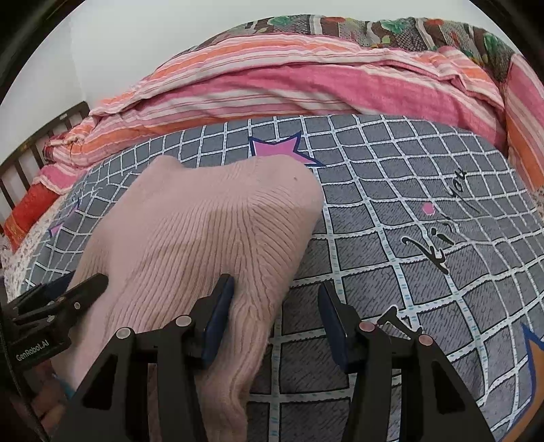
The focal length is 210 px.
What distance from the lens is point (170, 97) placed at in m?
0.334

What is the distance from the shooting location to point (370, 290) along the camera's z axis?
0.117 meters

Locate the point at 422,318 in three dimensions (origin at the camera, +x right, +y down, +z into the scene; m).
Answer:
(0.087, 0.052, 0.095)

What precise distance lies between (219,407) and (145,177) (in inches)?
9.86

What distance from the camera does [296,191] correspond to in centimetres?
14.2

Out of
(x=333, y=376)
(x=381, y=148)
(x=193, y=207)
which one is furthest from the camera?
(x=381, y=148)

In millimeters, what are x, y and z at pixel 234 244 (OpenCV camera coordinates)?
(-25, 8, 123)

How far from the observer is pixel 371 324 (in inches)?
2.92

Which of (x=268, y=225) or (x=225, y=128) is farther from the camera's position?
(x=225, y=128)

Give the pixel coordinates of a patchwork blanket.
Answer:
(374, 30)

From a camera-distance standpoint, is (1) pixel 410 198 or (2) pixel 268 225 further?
(1) pixel 410 198

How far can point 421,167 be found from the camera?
212mm

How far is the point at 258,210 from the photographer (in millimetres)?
132

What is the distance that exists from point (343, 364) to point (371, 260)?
88 millimetres

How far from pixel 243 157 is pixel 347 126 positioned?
163 mm

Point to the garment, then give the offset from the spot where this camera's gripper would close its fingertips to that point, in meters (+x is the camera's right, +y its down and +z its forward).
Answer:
[190, 238], offset (-0.056, -0.032, -0.002)

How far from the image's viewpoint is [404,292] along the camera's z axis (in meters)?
0.110

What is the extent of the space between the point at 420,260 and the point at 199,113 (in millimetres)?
423

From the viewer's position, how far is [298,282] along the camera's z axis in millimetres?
133
